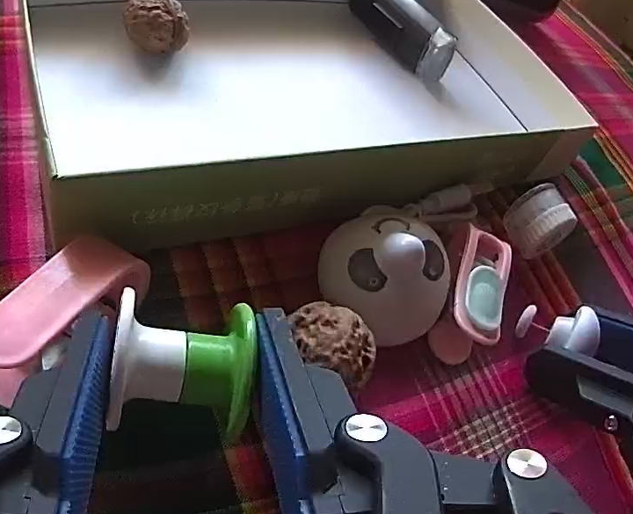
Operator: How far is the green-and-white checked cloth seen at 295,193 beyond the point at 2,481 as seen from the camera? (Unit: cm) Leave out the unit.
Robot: no green-and-white checked cloth in view
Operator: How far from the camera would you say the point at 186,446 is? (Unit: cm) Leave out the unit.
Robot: 13
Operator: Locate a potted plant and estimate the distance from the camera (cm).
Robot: no potted plant visible
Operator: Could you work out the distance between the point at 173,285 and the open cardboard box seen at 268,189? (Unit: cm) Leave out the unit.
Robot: 4
